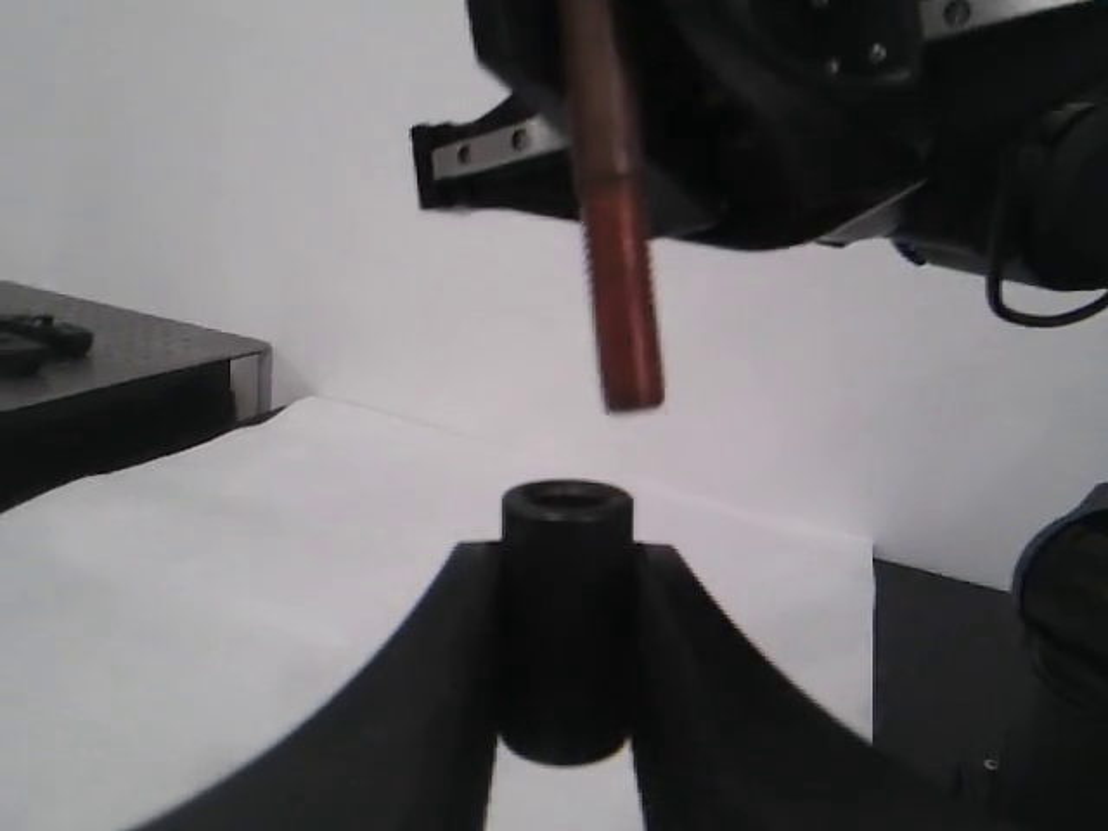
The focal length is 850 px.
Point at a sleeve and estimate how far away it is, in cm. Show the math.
Position in the image: (566, 625)
Edges: (566, 480), (566, 766)
Span in the image = 766 - 480 = 286 px
True span ~ 3.6 cm
Depth = focal length * true span / span in the image = 850 * 3.6 / 286 = 10.7 cm
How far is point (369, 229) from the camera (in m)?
0.844
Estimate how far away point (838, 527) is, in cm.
77.6
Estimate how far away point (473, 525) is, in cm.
68.5
